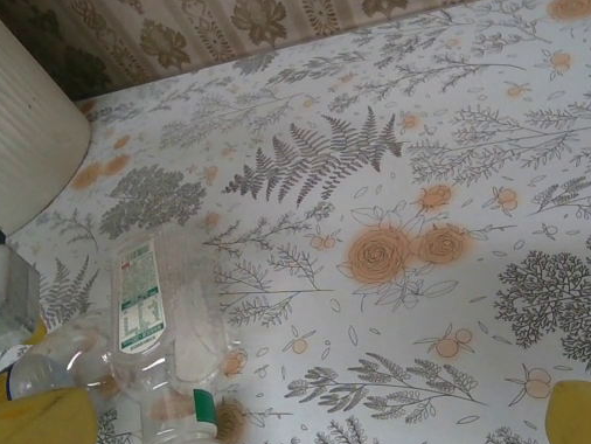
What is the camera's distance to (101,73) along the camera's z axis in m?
0.652

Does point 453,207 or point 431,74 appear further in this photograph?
point 431,74

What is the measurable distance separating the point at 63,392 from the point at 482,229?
25.0 centimetres

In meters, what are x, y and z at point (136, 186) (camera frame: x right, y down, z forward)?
(-0.159, -0.035, 0.463)

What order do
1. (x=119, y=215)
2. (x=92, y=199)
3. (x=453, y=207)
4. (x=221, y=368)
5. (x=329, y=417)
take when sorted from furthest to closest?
(x=92, y=199) > (x=119, y=215) > (x=453, y=207) > (x=221, y=368) > (x=329, y=417)

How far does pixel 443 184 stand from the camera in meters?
0.310

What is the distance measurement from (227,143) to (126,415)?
0.251 metres

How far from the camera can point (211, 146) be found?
17.69 inches

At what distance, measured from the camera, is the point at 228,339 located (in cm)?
30.8

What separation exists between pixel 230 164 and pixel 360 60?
15.8 centimetres

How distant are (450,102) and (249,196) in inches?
7.00

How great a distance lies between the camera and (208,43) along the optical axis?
0.571m

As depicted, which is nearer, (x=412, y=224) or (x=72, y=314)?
(x=412, y=224)

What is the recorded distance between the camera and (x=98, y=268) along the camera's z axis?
0.411 meters

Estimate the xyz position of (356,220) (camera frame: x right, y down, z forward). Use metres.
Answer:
(0.044, -0.001, 0.322)

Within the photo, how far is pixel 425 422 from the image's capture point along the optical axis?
0.744ft

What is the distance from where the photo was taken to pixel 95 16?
1.891 feet

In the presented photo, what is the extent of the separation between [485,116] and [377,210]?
10.8 centimetres

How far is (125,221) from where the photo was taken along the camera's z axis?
435mm

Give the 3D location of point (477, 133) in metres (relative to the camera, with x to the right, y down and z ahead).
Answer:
(0.131, -0.063, 0.323)

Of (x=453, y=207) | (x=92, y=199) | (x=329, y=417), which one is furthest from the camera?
(x=92, y=199)

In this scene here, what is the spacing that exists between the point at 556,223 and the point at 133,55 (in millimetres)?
555

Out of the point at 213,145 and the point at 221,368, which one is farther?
the point at 213,145
